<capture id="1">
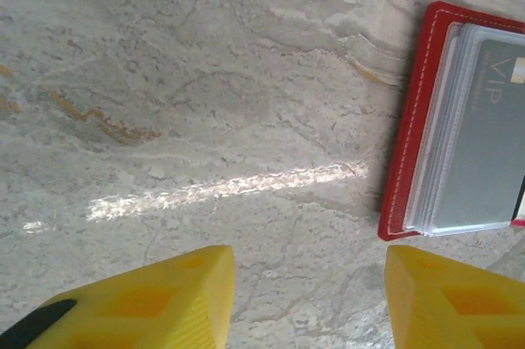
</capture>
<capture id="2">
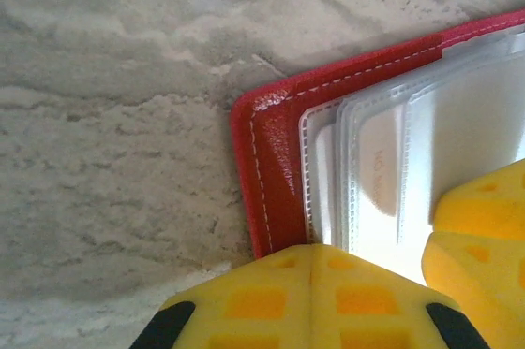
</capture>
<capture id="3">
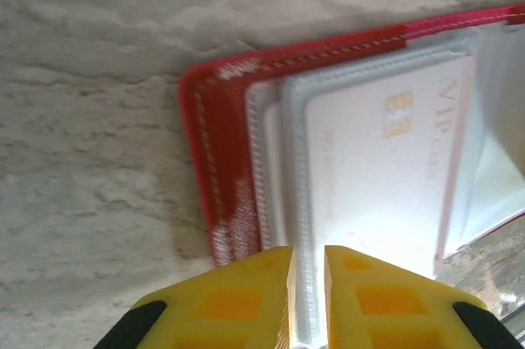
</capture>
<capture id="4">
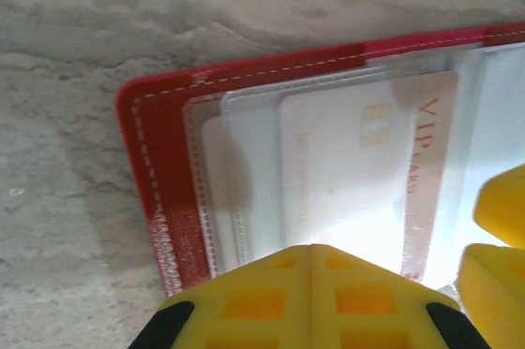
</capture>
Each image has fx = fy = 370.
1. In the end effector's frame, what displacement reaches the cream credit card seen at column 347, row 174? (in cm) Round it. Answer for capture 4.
Right: 1 centimetre, then up: 1 centimetre, then forward: 2 centimetres.
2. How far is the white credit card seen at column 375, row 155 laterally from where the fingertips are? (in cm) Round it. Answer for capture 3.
Right: 2 centimetres.
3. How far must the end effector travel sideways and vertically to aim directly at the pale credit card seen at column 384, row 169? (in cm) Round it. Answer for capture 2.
Right: 2 centimetres, then up: 2 centimetres.
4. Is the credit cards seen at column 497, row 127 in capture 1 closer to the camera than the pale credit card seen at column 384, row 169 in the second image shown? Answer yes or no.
No.
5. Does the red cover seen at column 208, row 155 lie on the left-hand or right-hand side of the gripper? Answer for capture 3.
Left.
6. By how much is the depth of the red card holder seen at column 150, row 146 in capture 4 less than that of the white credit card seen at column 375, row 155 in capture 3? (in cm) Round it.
2 centimetres.
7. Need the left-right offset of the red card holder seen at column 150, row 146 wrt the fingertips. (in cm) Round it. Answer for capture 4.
Left: 4 centimetres.
